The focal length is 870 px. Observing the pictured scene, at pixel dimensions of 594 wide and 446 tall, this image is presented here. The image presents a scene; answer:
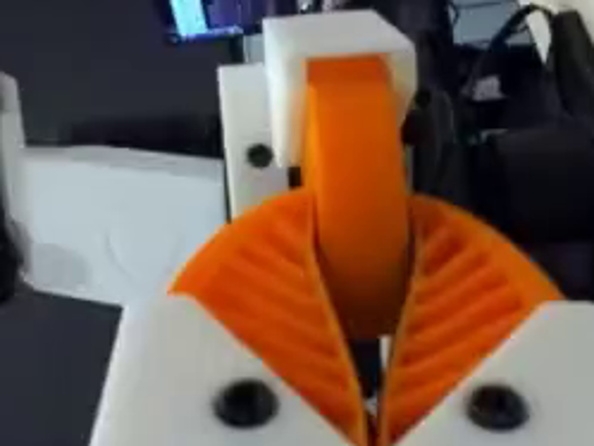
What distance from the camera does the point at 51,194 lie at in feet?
1.08

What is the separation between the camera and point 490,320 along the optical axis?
15.9 cm

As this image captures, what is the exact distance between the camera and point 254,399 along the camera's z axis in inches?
5.69

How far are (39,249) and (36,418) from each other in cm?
176.5

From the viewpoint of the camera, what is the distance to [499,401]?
141 mm

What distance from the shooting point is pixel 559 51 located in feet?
1.60

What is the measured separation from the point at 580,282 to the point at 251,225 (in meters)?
0.35

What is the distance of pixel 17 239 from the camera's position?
339 millimetres

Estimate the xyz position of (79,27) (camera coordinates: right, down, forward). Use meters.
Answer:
(-0.609, -0.554, 2.466)

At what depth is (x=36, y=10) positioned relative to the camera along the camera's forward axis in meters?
2.47

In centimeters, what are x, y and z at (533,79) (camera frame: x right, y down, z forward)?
(15.6, -9.5, 56.4)

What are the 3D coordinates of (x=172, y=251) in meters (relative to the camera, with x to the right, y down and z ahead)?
(-0.043, 0.010, 0.310)

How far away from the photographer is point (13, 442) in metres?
1.96

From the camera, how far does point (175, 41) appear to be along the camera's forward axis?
8.093 ft
